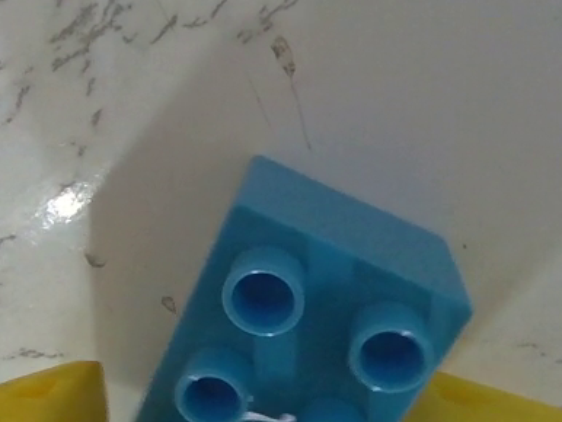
<question>Can you tell if the blue lego at pixel [310, 315] is more than 10 centimeters away from the camera?</question>
<answer>No</answer>
<question>In three-dimensional space, how far apart are the blue lego at pixel [310, 315] and pixel [143, 120] (centimeters)? Just the number.</question>
<answer>3.7</answer>
<question>How far does pixel [45, 56] sit from pixel [440, 173] (centimeters)? Just the number.</question>
<answer>6.0</answer>
<question>How far from the camera would you say pixel [156, 165] is (centimeters)? Just the number.</question>
<answer>8.6</answer>
<question>Pixel [45, 56] closer than 4 centimeters to the lens?</question>
<answer>No</answer>
